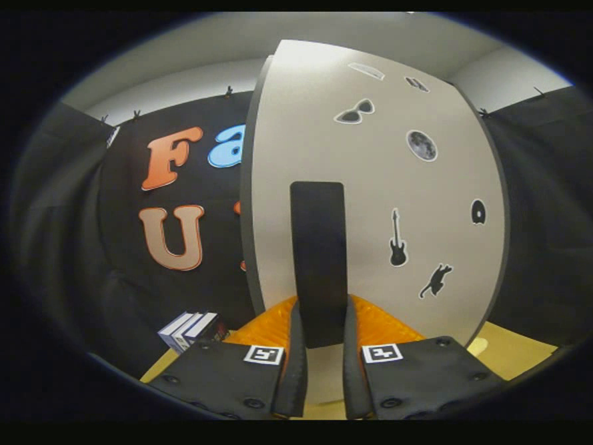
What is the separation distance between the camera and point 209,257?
78.6 centimetres

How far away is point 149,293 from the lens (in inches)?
31.85

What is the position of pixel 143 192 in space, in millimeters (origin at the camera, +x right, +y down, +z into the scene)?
(-701, -155, 809)

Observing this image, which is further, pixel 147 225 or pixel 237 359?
pixel 147 225

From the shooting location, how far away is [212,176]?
2.632 feet

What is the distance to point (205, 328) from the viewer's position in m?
0.375

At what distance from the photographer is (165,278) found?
0.799 meters

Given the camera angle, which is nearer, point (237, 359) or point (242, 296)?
point (237, 359)

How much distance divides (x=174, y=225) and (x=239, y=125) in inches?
21.19

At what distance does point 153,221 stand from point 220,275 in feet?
1.314

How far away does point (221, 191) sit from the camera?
798 millimetres

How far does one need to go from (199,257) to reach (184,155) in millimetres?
493

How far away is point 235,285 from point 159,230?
0.416 metres

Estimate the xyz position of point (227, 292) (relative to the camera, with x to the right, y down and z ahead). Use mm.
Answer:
(-271, 305, 778)

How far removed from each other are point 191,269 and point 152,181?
472mm

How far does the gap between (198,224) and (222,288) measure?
0.967 feet

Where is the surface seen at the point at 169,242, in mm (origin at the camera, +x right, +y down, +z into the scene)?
(-529, 91, 797)

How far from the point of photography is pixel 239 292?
0.775 metres

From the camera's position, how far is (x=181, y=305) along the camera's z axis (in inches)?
31.23

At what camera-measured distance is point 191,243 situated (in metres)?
0.788

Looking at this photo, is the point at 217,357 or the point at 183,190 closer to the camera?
the point at 217,357
